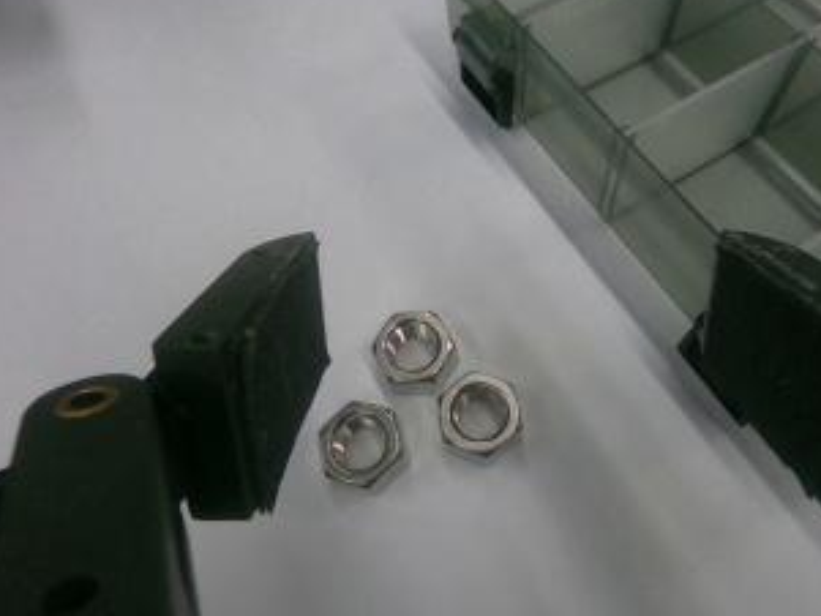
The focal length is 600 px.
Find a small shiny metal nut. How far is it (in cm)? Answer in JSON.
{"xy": [413, 333], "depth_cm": 17.2}
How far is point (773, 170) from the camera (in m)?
0.19
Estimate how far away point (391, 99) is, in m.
0.21
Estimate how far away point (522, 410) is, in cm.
16.3
